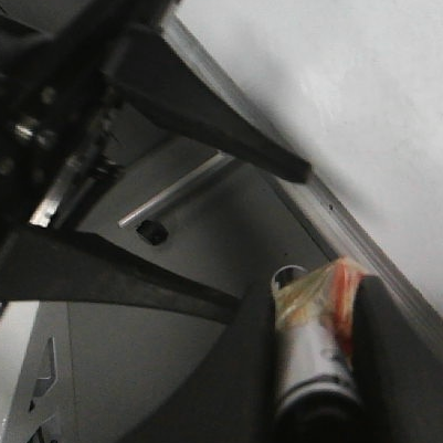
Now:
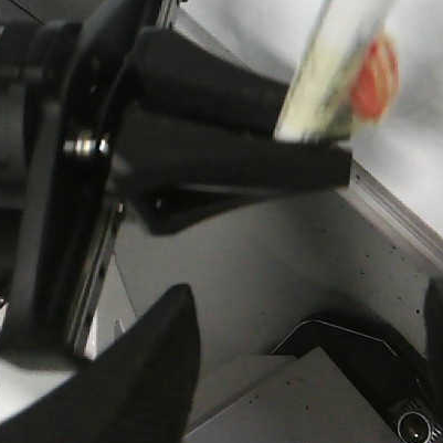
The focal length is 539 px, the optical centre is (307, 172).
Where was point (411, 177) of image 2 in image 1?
[380, 209]
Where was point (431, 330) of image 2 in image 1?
on the gripper
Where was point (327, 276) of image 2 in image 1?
hidden
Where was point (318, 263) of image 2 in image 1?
hidden
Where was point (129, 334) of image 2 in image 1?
on the gripper
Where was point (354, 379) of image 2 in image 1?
out of view
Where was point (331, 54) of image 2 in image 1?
moved
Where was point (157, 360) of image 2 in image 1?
on the gripper
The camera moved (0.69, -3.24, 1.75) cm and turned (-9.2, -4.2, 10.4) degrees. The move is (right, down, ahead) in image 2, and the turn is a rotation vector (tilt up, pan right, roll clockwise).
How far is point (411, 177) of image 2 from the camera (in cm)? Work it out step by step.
Match in image 1: (380, 209)
Lens distortion: small
With the camera's turn undone = (380, 209) rotated by (9.2, 4.2, -10.4) degrees = (419, 105)
Shift in y = 105 − 177 = -72 px
Pixels from centre = 105 − 172 = -67 px
Depth = (focal length × move down − pixels from centre × move ahead) / shift = (539 × (-3.24) − (-67) × 1.75) / (-72) = (-1746.36 − (-117.25)) / (-72) = -1629.11 / (-72) = 22.6 cm
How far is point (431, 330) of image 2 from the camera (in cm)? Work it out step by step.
Match in image 1: it moves with the camera, so can't triangulate
Depth ≈ 10.3 cm
